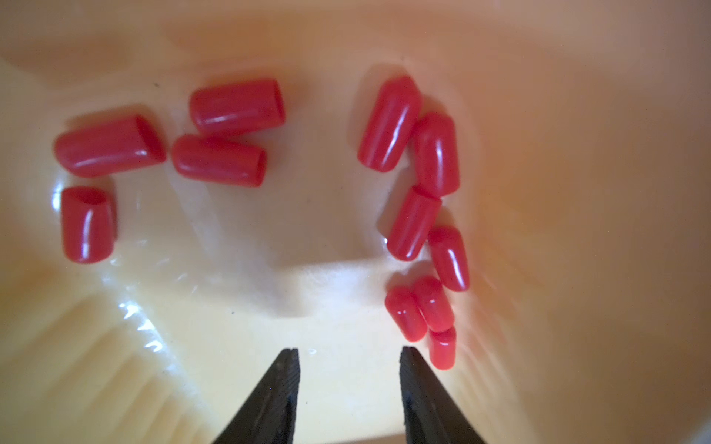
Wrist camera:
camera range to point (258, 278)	101 mm
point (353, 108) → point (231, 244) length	64 mm
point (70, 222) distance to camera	78 mm
